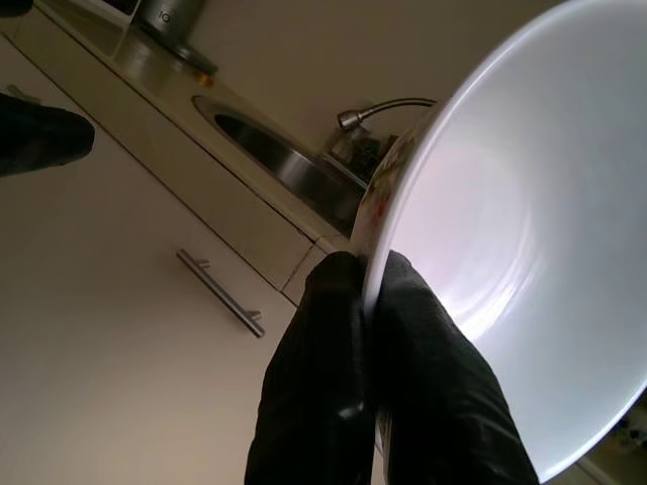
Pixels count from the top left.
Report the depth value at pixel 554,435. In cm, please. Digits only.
13.7

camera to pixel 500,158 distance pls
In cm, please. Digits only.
13.3

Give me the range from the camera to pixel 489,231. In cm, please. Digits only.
14.6

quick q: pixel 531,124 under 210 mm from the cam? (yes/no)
yes

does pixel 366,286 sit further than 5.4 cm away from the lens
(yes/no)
yes

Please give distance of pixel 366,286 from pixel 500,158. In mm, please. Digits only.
87

